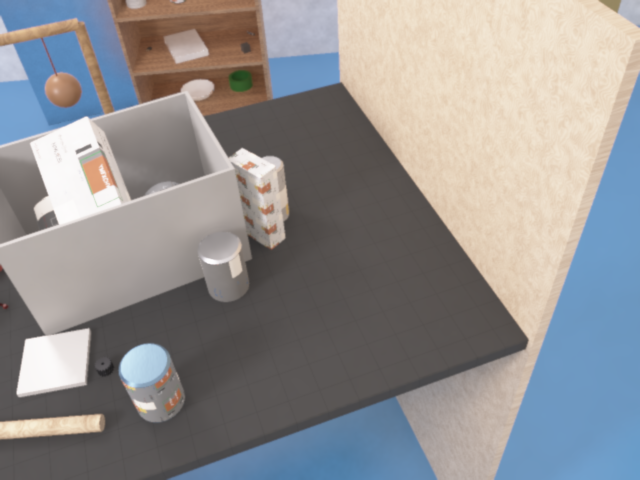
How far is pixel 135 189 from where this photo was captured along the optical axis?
4.199 ft

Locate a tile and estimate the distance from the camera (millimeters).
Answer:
[54, 362], 1037 millimeters

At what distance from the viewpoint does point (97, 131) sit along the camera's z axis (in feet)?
3.513

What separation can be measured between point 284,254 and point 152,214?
0.276 m

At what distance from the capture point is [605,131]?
2.357 ft

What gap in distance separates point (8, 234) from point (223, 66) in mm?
1601

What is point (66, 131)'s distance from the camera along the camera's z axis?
1.047 metres

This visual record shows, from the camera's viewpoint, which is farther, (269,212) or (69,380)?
(269,212)

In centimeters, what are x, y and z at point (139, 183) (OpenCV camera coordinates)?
(-36.4, -11.4, 127.5)

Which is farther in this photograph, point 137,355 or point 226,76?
point 226,76

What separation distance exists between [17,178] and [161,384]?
0.519 meters

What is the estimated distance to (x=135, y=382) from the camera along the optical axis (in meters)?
0.887

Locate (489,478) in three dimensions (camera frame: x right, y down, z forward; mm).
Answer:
(378, 532, 1410)

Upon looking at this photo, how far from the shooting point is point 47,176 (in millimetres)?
1032

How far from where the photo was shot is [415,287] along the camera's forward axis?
3.671 ft

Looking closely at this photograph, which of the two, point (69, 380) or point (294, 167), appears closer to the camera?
point (69, 380)

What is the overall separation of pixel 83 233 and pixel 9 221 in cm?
22.6

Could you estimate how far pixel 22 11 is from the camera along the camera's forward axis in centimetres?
268.8
